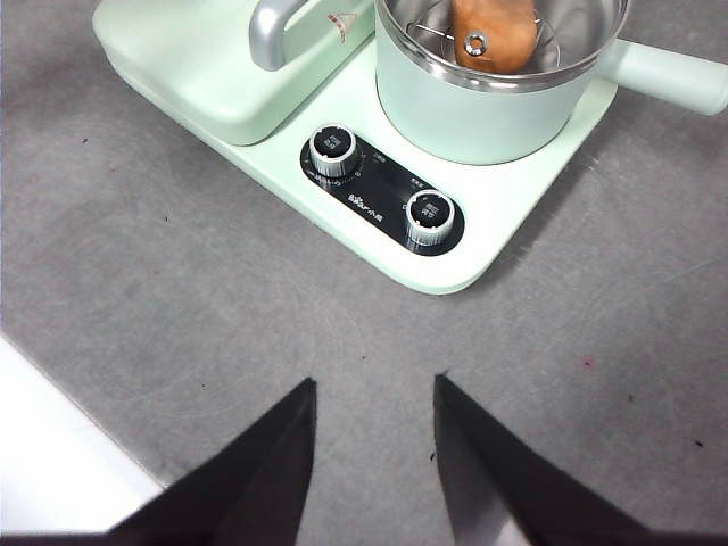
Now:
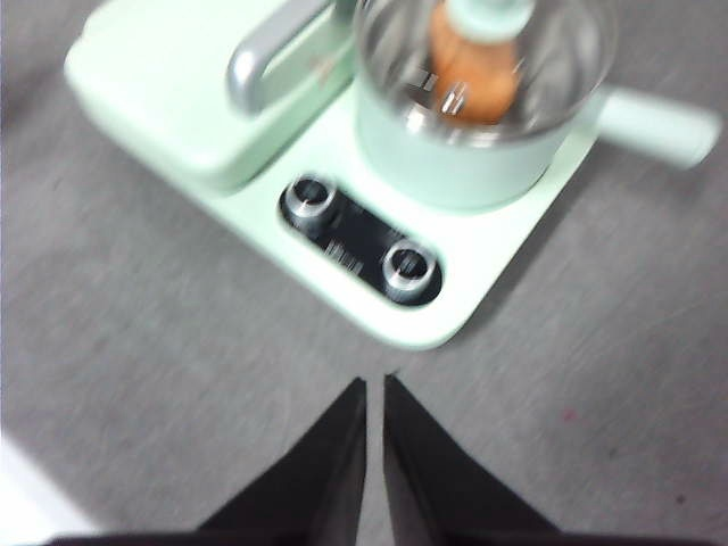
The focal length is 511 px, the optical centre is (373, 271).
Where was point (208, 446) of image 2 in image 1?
[236, 385]
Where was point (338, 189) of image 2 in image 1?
[358, 142]
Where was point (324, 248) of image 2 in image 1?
[348, 195]
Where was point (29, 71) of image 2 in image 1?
[58, 29]
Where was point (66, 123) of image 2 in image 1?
[95, 80]
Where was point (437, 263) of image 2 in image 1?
[457, 211]
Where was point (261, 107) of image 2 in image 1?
[284, 59]
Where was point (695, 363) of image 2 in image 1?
[714, 313]
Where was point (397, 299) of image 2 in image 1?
[418, 247]
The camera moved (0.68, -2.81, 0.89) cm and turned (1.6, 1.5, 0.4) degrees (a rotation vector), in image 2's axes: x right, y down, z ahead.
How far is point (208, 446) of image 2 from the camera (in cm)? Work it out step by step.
Same point in image 1: (236, 385)
Lens distortion: small
Corrected for the turn = (236, 385) rotated by (-1.6, -1.5, -0.4) degrees = (221, 402)
Parallax in y = 402 - 446 = -44 px
Pixels from centre = 402 - 271 = 131 px
Depth = (focal length × move down - pixels from centre × move ahead) / parallax = (511 × (-2.81) - 131 × 0.89) / (-44) = (-1435.91 - 116.59) / (-44) = -1552.5 / (-44) = 35.3 cm
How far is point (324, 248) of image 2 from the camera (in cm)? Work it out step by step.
Same point in image 1: (348, 195)
Lens distortion: small
Corrected for the turn = (348, 195) rotated by (-1.6, -1.5, -0.4) degrees = (334, 210)
Parallax in y = 210 - 248 = -38 px
Pixels from centre = 210 - 271 = -61 px
Depth = (focal length × move down - pixels from centre × move ahead) / parallax = (511 × (-2.81) - (-61) × 0.89) / (-38) = (-1435.91 - (-54.29)) / (-38) = -1381.62 / (-38) = 36.4 cm
